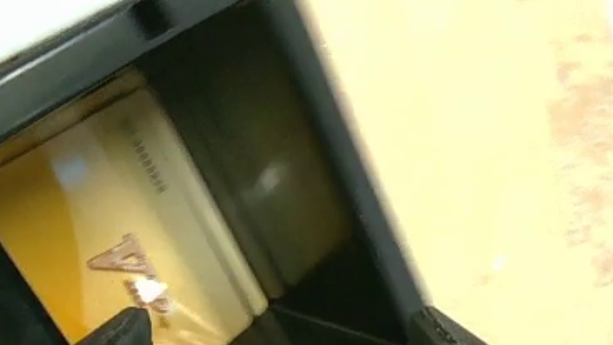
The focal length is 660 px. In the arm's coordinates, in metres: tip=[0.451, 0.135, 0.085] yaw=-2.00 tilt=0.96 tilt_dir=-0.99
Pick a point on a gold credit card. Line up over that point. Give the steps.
Gold credit card: pixel (104, 215)
Going straight down, the gripper lands at: (155, 281)
Error right in the picture: about -0.015 m
Error up in the picture: about 0.022 m
Picture right, in the arm's axes = (cos(yaw), sin(yaw)) = (cos(-2.00), sin(-2.00)) = (-0.416, -0.909)
Picture up, in the arm's axes = (-sin(yaw), cos(yaw)) = (0.909, -0.416)
Move = error right * picture right + error up * picture up = -0.015 * (-0.416, -0.909) + 0.022 * (0.909, -0.416) = (0.026, 0.004) m
New position = tip + move = (0.451, 0.135) + (0.026, 0.004) = (0.477, 0.139) m
Length of the move = sqrt(0.026^2 + 0.004^2) = 0.026 m
Lined up already (within 0.02 m)? 0.026 >= 0.02, so no
